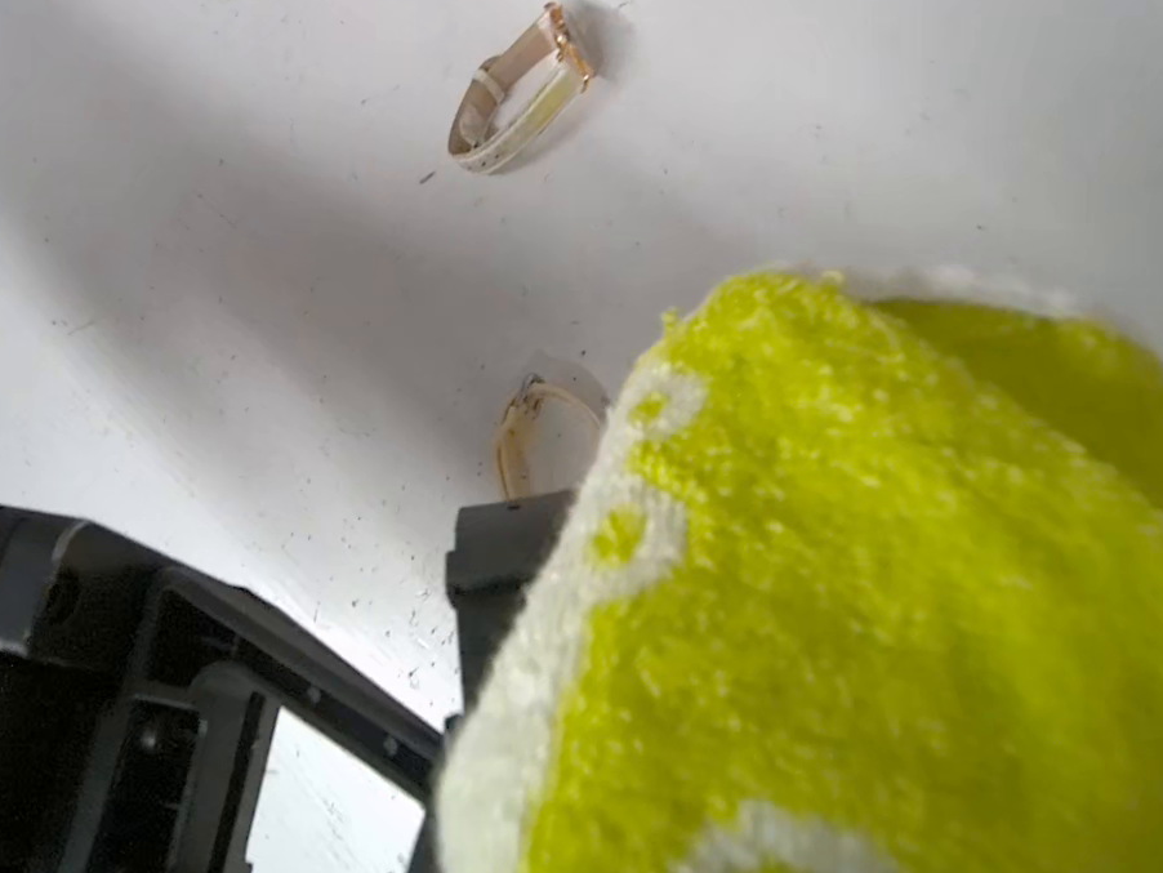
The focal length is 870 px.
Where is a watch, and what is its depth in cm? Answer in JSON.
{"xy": [520, 85], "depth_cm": 38.3}
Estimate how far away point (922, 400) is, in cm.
8.7
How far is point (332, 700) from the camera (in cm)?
15.1
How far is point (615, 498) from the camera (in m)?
0.087
